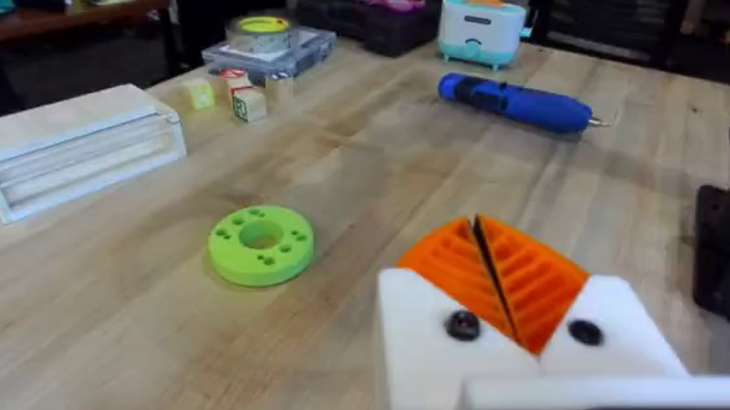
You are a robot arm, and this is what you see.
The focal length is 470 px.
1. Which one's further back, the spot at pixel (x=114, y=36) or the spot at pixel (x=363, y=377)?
spot at pixel (x=114, y=36)
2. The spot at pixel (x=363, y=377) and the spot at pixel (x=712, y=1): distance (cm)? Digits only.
207.1
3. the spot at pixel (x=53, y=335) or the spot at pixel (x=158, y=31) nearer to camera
spot at pixel (x=53, y=335)
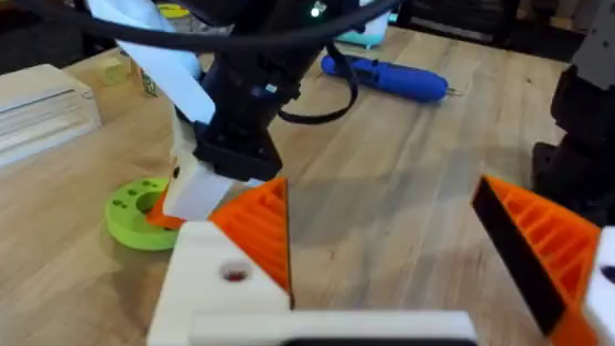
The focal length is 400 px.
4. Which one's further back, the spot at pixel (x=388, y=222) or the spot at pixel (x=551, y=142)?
spot at pixel (x=551, y=142)
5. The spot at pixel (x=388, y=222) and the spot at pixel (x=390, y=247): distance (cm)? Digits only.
3.5
